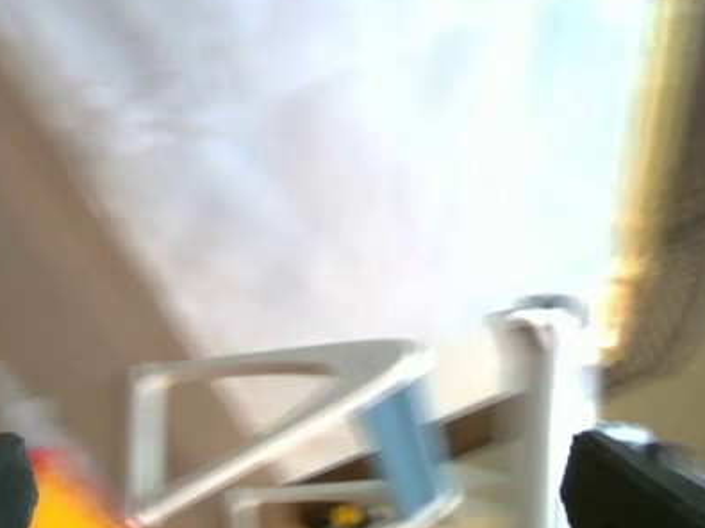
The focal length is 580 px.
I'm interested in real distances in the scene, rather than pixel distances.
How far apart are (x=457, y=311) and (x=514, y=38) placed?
1.502 feet

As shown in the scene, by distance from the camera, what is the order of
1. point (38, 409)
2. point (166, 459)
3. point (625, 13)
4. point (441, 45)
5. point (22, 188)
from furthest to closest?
point (625, 13)
point (441, 45)
point (166, 459)
point (22, 188)
point (38, 409)

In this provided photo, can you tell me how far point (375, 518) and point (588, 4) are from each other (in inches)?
25.63

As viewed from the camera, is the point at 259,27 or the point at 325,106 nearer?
the point at 259,27

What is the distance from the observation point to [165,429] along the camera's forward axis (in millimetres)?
620

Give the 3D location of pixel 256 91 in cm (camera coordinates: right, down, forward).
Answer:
(-10.6, -18.7, 61.9)

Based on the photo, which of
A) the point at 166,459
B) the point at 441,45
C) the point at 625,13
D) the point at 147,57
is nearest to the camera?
the point at 147,57

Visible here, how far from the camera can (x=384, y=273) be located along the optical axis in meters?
0.88

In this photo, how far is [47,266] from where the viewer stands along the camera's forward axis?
1.520 ft

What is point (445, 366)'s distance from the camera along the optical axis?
1091 millimetres

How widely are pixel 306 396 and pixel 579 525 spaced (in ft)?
3.17

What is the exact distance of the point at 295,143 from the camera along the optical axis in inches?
26.66

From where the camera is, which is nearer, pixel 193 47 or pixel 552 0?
pixel 193 47

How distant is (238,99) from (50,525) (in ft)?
1.52

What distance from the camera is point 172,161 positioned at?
2.102ft

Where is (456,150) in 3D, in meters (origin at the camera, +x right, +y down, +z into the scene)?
(0.131, -0.146, 0.765)

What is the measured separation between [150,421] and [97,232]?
8.23 inches

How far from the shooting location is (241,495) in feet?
2.53

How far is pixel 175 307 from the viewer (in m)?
0.79

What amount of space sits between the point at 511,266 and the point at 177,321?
1.732ft

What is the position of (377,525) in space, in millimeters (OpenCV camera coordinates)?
(28, 314, 706)

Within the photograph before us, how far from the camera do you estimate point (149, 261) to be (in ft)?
2.37

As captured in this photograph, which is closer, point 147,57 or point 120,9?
point 120,9
